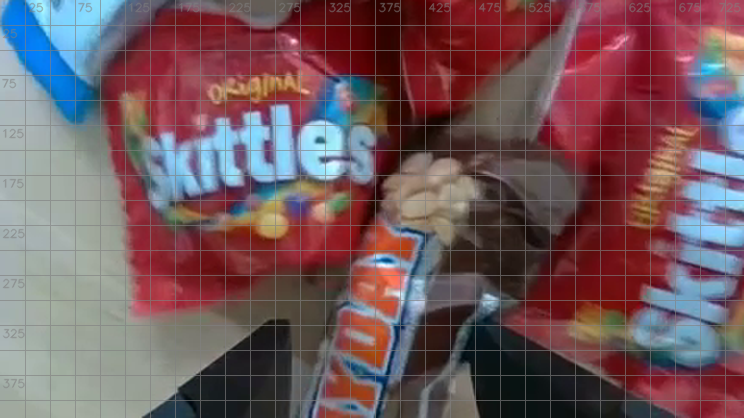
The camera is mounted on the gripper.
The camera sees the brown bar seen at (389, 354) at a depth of 10 centimetres.
